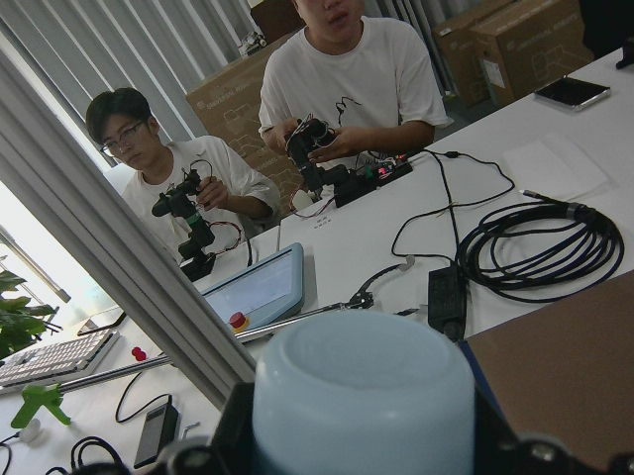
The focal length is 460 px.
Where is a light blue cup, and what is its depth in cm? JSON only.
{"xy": [364, 391], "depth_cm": 10.3}
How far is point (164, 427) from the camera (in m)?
0.73
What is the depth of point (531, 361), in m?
0.46
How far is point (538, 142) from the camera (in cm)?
89.3
